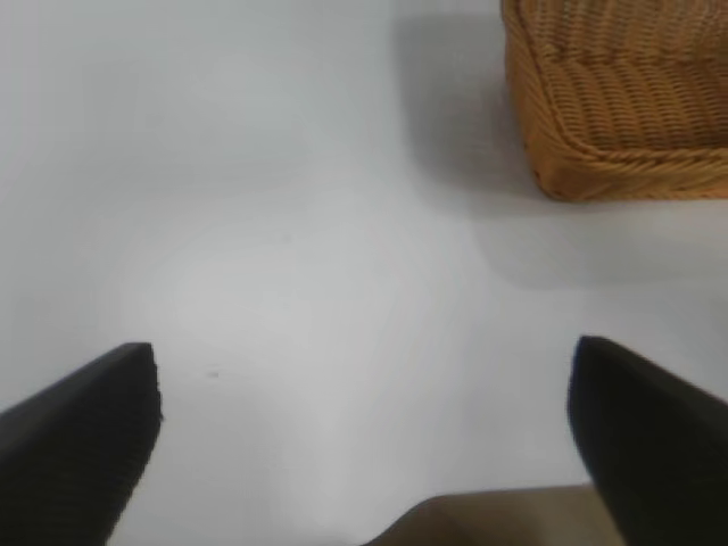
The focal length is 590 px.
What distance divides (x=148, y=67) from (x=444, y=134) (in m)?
0.231

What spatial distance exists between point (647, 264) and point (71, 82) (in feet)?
1.425

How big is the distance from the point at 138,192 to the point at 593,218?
31.7 centimetres

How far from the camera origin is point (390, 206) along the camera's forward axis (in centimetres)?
41.2

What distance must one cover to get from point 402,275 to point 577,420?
26.6 cm

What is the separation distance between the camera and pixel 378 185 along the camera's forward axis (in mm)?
419

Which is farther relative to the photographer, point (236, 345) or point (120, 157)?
point (120, 157)

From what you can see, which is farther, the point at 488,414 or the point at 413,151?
the point at 413,151

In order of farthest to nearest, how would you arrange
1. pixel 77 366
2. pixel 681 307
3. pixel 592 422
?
pixel 681 307, pixel 77 366, pixel 592 422

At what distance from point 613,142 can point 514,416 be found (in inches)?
8.91

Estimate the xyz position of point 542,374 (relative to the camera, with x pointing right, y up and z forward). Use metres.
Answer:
(0.105, -0.072, 0.363)

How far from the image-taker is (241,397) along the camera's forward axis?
337 mm

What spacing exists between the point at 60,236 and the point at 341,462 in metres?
0.226

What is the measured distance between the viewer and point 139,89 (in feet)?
1.442

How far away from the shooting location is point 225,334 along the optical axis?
0.354 meters

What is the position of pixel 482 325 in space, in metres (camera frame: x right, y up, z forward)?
(0.071, -0.043, 0.374)

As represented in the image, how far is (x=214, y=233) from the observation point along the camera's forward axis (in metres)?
0.387

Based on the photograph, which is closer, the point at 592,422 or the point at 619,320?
the point at 592,422

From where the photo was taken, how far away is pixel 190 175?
40.7 centimetres

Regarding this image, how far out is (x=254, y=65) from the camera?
0.463 meters

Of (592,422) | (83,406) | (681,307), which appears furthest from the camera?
(681,307)

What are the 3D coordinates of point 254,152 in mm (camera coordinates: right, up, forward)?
(-84, 75, 422)

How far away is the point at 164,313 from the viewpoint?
1.168ft
